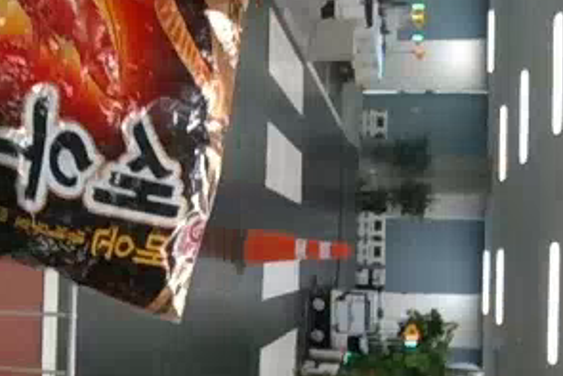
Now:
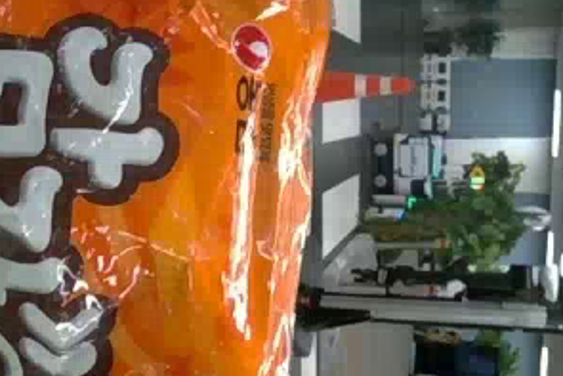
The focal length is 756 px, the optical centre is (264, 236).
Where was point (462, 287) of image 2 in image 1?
out of view
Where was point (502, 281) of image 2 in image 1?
out of view
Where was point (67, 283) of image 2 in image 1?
out of view
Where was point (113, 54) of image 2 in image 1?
out of view
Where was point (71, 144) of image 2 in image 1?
out of view
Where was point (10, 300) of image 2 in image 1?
out of view
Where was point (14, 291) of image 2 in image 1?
out of view
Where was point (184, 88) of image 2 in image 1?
out of view
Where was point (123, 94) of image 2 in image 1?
out of view
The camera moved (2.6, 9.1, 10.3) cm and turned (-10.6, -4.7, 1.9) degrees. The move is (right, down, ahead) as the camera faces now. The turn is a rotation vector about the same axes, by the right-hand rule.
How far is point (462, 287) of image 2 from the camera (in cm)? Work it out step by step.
Same point in image 1: out of view, so can't triangulate
Depth by eye ≈ 319.0 cm
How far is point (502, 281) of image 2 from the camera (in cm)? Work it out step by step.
Same point in image 1: out of view, so can't triangulate
Depth by eye ≈ 318.7 cm
